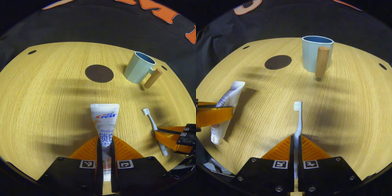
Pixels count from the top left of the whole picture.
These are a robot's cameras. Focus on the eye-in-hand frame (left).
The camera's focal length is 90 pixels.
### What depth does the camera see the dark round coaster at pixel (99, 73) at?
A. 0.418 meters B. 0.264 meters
B

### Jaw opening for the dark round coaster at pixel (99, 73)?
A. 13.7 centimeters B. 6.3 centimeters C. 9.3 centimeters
C

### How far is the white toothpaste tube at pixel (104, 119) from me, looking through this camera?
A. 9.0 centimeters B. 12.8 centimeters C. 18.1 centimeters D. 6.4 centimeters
B

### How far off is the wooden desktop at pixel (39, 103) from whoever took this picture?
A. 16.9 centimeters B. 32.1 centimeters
A

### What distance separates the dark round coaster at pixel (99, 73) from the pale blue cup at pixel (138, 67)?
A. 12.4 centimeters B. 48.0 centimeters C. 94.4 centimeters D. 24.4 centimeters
A

